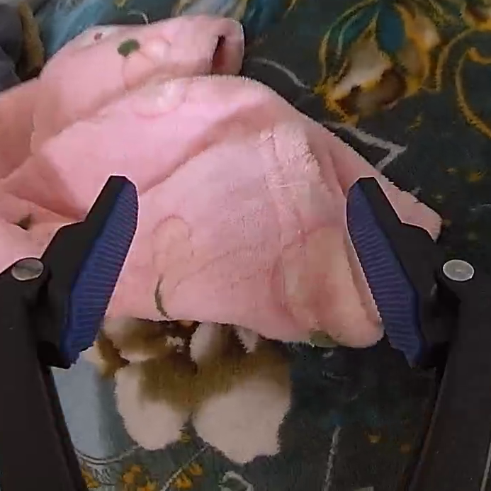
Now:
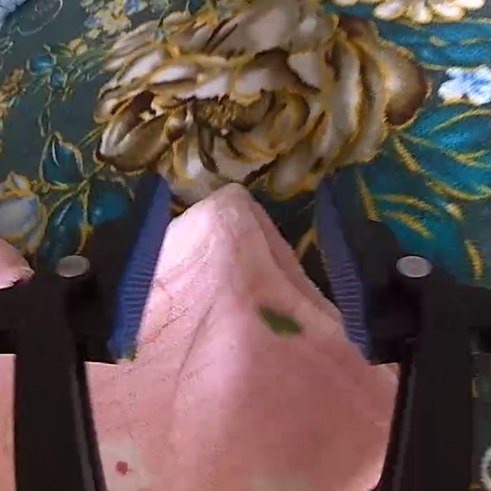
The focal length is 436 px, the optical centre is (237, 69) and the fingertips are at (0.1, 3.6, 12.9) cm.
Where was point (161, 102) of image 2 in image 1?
out of view
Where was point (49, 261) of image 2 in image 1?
[256, 25]
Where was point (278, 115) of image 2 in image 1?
out of view
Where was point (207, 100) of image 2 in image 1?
out of view
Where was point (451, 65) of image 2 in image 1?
out of view
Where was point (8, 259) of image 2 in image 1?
[210, 20]
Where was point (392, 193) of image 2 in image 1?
out of view
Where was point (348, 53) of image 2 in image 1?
out of view
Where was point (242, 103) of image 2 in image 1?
out of view
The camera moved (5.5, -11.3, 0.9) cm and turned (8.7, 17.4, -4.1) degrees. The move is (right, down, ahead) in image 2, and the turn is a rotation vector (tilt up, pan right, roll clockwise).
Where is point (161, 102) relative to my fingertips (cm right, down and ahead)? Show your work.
In image 1: out of view, so can't triangulate
Depth by eye ≈ 30.5 cm
Right of the camera = (x - centre x) × depth / focal length = (161 - 237) × 30.5 / 436 = -5.3 cm
Down from the camera = (y - centre y) × depth / focal length = (102 - 69) × 30.5 / 436 = 2.3 cm
From the fingertips = (right, down, depth) - fingertips = (-5.3, 2.3, 30.5) - (0.1, 3.6, 12.9) = (-5.4, -1.3, 17.6) cm
Between the fingers? no
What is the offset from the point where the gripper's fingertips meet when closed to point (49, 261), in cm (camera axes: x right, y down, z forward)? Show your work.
In image 1: (256, 25)
Lens distortion: too large to triangulate
Depth by eye ≈ 24.6 cm
Right of the camera ≈ -12.3 cm
Down from the camera ≈ 12.5 cm
From the fingertips = (right, down, depth) - fingertips = (-12.3, 12.5, 24.6) - (0.1, 3.6, 12.9) = (-12.4, 8.9, 11.7) cm
Between the fingers? no
